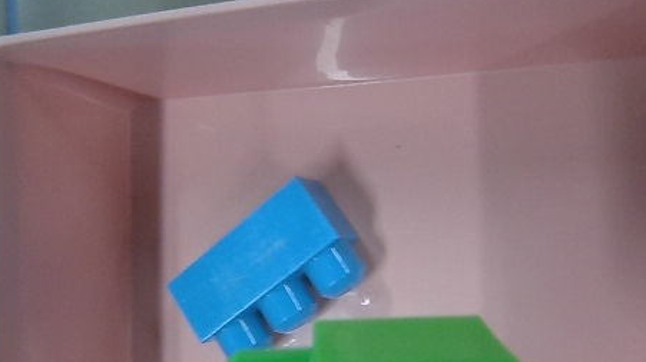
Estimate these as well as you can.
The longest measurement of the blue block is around 97 millimeters.
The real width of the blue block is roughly 58 millimeters.
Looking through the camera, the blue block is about 333 millimeters away.
